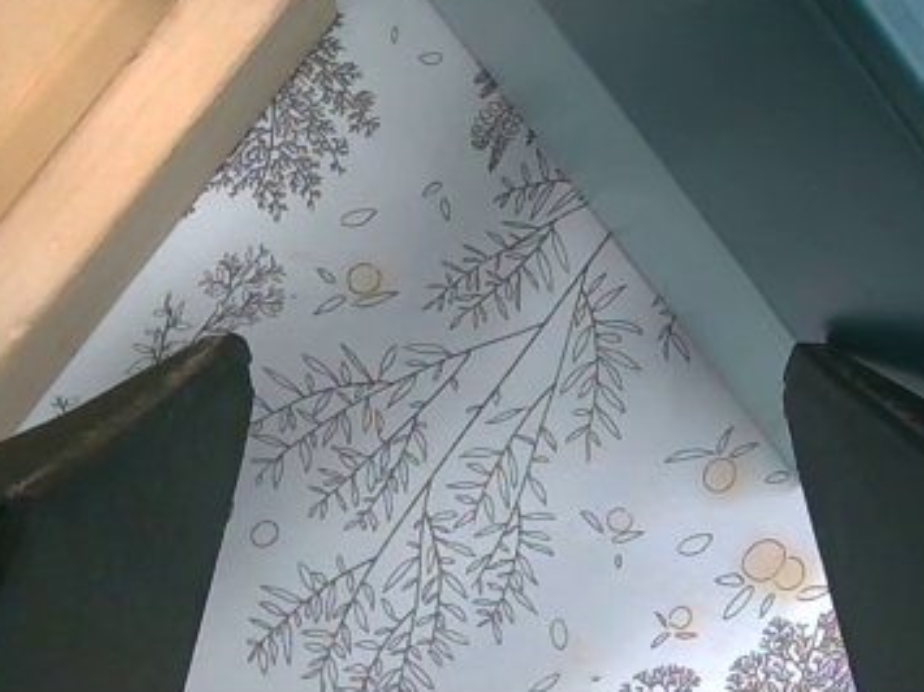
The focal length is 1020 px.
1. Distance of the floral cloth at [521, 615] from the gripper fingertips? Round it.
0.11m
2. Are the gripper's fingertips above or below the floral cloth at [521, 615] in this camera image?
above
